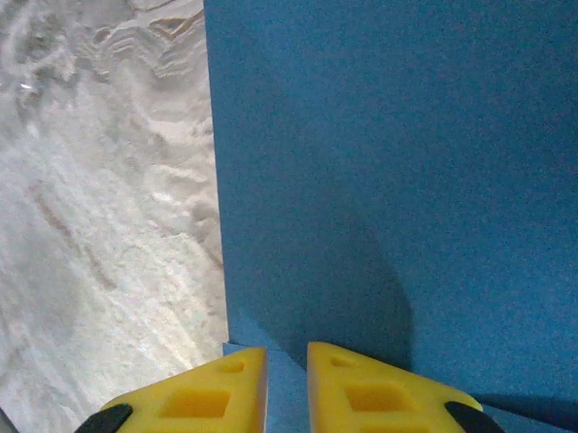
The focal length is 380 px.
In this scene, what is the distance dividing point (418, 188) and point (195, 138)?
0.075 meters

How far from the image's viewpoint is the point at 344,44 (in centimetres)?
7.8

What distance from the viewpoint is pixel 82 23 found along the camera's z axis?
0.166m

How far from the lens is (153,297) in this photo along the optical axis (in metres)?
0.149

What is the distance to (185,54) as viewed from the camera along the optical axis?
119mm

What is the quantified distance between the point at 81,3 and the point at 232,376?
0.174m

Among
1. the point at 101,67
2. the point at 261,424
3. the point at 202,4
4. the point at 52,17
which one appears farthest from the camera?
the point at 52,17

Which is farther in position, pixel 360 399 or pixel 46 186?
pixel 46 186

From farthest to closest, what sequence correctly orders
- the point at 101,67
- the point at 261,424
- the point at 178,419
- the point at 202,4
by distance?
the point at 101,67
the point at 202,4
the point at 261,424
the point at 178,419

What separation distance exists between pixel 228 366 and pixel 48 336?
23.3 centimetres

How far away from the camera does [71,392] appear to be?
0.757 feet

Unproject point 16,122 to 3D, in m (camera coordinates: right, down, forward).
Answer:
(-0.181, -0.062, 0.248)

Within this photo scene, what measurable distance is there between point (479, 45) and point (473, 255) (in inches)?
1.40

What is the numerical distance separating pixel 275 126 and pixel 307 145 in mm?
11

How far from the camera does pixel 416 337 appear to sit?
0.074 metres

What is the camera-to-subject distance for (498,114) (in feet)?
0.203

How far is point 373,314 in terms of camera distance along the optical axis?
0.263ft

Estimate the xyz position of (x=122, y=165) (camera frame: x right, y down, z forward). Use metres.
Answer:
(-0.068, -0.021, 0.154)

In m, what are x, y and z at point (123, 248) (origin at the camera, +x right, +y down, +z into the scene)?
(-0.071, 0.014, 0.161)

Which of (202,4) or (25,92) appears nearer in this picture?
(202,4)

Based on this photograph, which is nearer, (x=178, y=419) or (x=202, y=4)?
(x=178, y=419)

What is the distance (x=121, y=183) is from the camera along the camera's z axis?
156 mm
